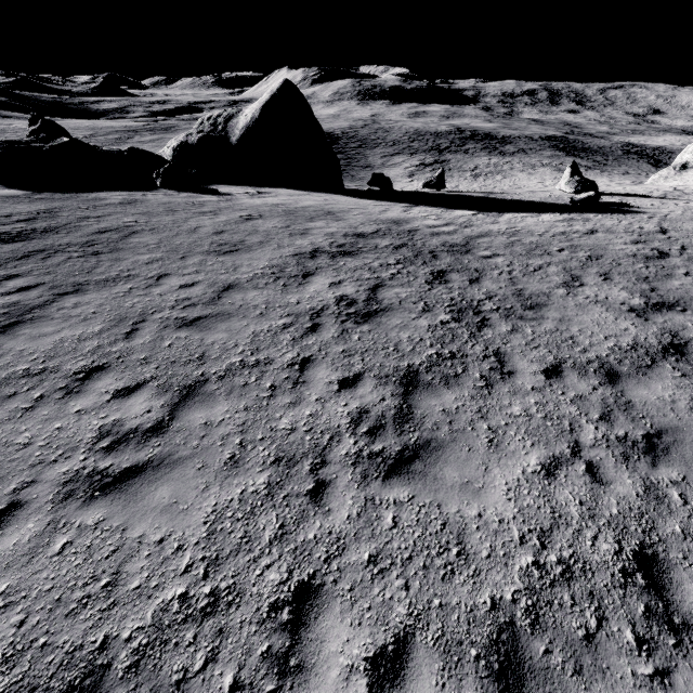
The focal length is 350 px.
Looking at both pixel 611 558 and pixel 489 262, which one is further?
pixel 489 262

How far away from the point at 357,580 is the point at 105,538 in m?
3.18

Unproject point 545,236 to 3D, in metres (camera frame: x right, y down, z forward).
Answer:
(7.80, -4.32, 13.61)

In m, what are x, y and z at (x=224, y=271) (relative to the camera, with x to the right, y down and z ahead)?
(-3.62, -2.24, 10.30)

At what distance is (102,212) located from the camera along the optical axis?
14.2m

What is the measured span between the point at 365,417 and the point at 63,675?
14.7 ft

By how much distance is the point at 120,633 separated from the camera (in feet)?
11.8

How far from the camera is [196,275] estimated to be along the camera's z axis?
33.1ft

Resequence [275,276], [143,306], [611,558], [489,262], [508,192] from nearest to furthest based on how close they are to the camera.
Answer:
[611,558] → [143,306] → [275,276] → [489,262] → [508,192]

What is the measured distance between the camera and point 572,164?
2305 cm

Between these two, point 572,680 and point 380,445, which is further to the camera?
point 380,445

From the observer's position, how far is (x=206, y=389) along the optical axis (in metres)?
6.47

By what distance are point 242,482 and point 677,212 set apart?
2257cm

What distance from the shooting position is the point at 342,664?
3424mm

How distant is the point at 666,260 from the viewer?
11719 mm

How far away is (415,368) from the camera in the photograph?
7.04 m

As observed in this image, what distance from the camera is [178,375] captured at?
22.2 ft

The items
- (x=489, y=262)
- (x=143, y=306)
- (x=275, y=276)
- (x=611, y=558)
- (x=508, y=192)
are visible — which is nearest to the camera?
(x=611, y=558)

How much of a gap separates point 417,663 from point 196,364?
5875 millimetres

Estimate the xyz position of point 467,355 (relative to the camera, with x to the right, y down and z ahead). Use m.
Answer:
(2.58, 0.20, 7.41)

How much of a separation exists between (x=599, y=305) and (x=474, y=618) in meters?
8.59

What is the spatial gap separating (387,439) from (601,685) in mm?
3410
